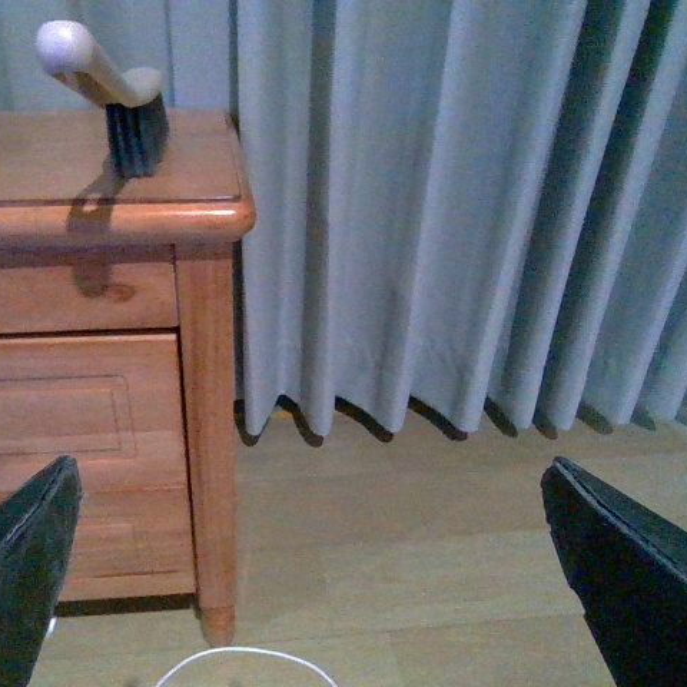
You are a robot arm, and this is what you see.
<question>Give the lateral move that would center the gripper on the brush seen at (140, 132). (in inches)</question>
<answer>4.1 inches to the left</answer>
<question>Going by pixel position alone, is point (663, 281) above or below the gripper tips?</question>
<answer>above</answer>
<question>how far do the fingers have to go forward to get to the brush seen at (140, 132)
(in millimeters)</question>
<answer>396 millimeters</answer>
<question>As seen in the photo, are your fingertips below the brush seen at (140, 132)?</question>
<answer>yes</answer>
